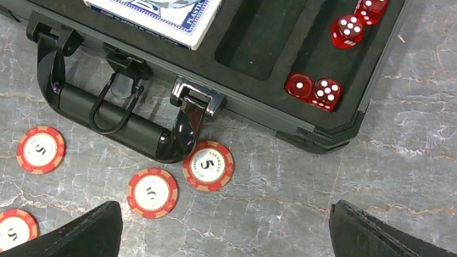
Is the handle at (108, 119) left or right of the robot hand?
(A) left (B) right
A
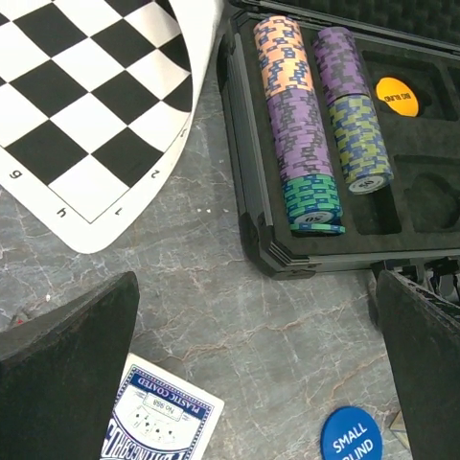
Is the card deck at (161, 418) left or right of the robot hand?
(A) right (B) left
B
